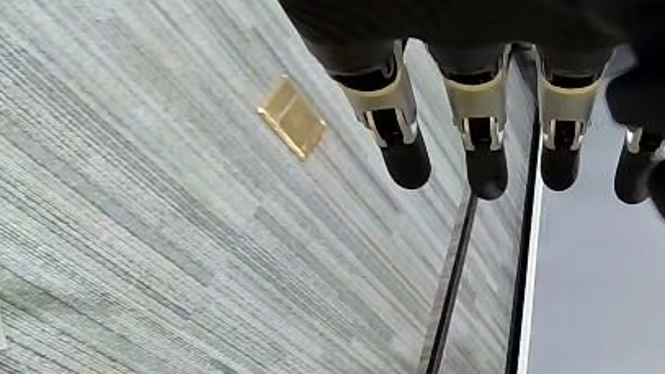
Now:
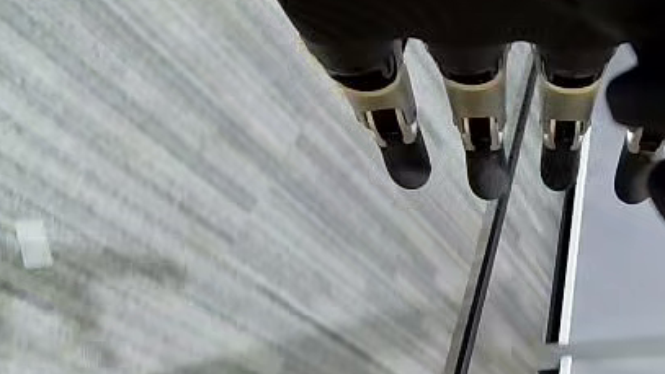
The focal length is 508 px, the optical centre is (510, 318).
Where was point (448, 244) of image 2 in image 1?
[405, 307]
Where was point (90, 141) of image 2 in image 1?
[50, 224]
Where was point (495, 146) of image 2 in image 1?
on the gripper
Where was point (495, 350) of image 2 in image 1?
out of view
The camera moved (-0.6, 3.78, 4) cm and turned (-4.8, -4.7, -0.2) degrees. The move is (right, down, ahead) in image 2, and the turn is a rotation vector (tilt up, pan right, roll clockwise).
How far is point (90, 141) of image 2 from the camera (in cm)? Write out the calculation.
Same point in image 1: (50, 224)
Lens distortion: small
Corrected for the turn = (50, 224) rotated by (4.8, 4.7, 0.2) degrees = (114, 186)
Parallax in y = 186 - 141 = 45 px
Pixels from centre = 186 - 318 = -132 px
Depth = (focal length * move down - pixels from centre * move ahead) / parallax = (508 * 3.78 - (-132) * 4) / 45 = (1920.24 - (-528)) / 45 = 2448.24 / 45 = 54.4 cm
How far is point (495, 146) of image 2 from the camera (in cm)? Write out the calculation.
Same point in image 1: it moves with the camera, so can't triangulate
Depth by eye: about 17.9 cm
